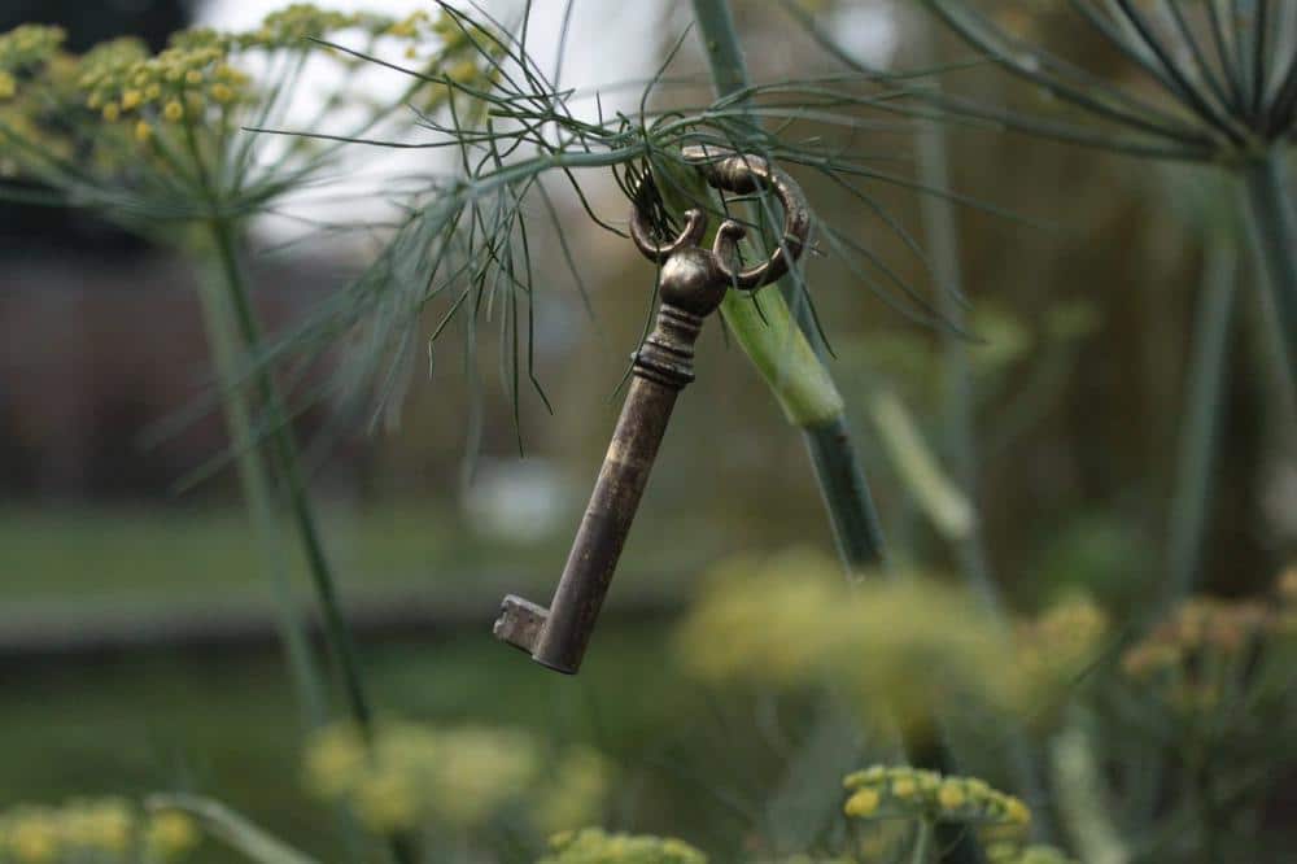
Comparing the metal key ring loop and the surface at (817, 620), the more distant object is the metal key ring loop.
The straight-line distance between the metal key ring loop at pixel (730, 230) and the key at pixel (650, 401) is 2.7 cm.
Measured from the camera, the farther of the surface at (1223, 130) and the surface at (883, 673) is the surface at (1223, 130).
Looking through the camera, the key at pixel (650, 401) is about 29.3 cm away.
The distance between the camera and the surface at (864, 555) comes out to 33.5 cm.
